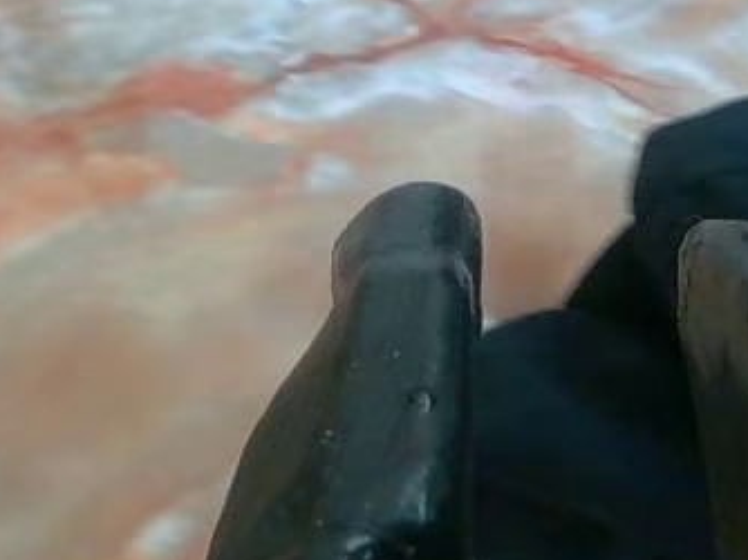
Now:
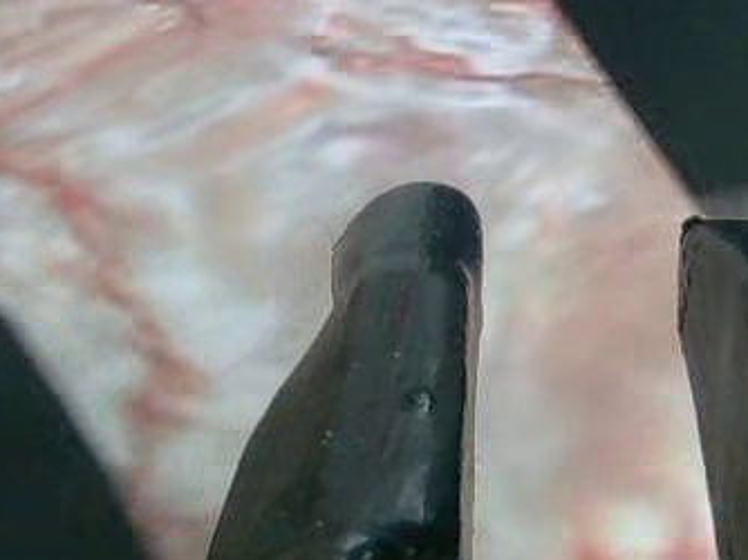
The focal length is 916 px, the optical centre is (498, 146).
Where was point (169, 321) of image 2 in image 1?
out of view
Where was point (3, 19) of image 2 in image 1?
out of view
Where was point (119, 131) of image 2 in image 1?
[585, 12]
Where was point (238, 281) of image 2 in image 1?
out of view
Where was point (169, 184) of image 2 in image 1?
[675, 57]
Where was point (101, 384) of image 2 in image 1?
out of view
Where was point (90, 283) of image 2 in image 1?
hidden
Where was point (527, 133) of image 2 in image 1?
out of view
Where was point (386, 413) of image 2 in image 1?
on the gripper
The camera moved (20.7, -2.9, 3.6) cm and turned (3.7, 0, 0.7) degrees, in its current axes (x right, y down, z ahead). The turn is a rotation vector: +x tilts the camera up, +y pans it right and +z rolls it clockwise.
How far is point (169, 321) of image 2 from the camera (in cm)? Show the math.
Same point in image 1: out of view, so can't triangulate
Depth by eye ≈ 29.2 cm
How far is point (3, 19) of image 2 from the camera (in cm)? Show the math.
Same point in image 1: out of view, so can't triangulate
Depth by eye ≈ 51.6 cm
